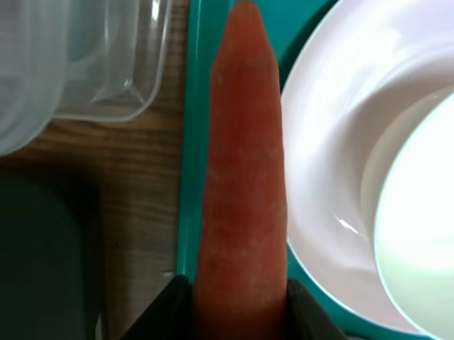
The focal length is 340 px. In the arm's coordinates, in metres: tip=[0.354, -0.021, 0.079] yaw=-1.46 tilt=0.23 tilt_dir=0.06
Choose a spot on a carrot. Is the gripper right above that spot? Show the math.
Carrot: pixel (239, 298)
Where the gripper would land: (233, 292)
Gap right in the image ≈ 0.001 m
Gap up in the image ≈ 0.012 m
Image right, in the arm's axes = (cos(yaw), sin(yaw)) = (cos(-1.46), sin(-1.46)) = (0.111, -0.994)
Image up, in the arm's axes = (-sin(yaw), cos(yaw)) = (0.994, 0.111)
Move = gap right · image right + gap up · image up = 0.001 · (0.111, -0.994) + 0.012 · (0.994, 0.111) = (0.012, 0.000) m
Target = tip + move = (0.354, -0.021) + (0.012, 0.000) = (0.366, -0.021) m
Distance to move = √(0.012² + 0.000²) = 0.012 m
Lined up (within 0.02 m)? 0.012 < 0.02, so yes
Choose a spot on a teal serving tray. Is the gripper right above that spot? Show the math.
Teal serving tray: pixel (294, 6)
Where the gripper would land: (233, 292)
Gap right in the image ≈ 0.027 m
Gap up in the image ≈ 0.095 m
Image right, in the arm's axes = (cos(yaw), sin(yaw)) = (cos(-1.46), sin(-1.46)) = (0.111, -0.994)
Image up, in the arm's axes = (-sin(yaw), cos(yaw)) = (0.994, 0.111)
Move = gap right · image right + gap up · image up = 0.027 · (0.111, -0.994) + 0.095 · (0.994, 0.111) = (0.097, -0.016) m
Target = tip + move = (0.354, -0.021) + (0.097, -0.016) = (0.451, -0.037) m
Distance to move = √(0.097² + (-0.016)²) = 0.098 m
Lined up (within 0.02 m)? 0.098 ≥ 0.02, so no
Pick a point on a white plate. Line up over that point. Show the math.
White plate: pixel (406, 39)
Where the gripper would land: (233, 292)
Gap right in the image ≈ 0.077 m
Gap up in the image ≈ 0.081 m
Image right, in the arm's axes = (cos(yaw), sin(yaw)) = (cos(-1.46), sin(-1.46)) = (0.111, -0.994)
Image up, in the arm's axes = (-sin(yaw), cos(yaw)) = (0.994, 0.111)
Move = gap right · image right + gap up · image up = 0.077 · (0.111, -0.994) + 0.081 · (0.994, 0.111) = (0.089, -0.068) m
Target = tip + move = (0.354, -0.021) + (0.089, -0.068) = (0.443, -0.089) m
Distance to move = √(0.089² + (-0.068)²) = 0.112 m
Lined up before moving (within 0.02 m)? 0.112 ≥ 0.02, so no
